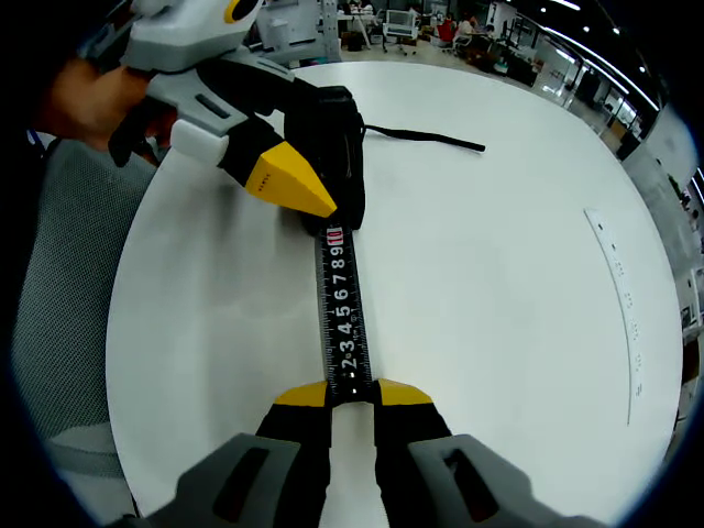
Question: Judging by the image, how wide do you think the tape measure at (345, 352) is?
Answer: 2.3 centimeters.

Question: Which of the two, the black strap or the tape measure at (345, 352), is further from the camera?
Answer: The black strap.

